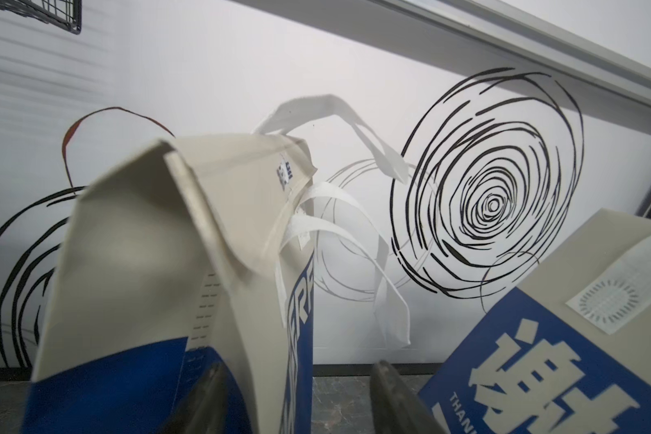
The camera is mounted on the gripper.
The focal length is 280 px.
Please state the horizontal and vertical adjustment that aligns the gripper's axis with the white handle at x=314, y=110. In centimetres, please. right 1.9cm, up 4.9cm
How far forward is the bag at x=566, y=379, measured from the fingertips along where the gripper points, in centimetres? 3.9cm
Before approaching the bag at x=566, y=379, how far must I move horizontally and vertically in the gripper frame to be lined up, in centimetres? right 15.4cm, down 6.0cm
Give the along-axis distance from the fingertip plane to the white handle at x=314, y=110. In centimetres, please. 25.7cm
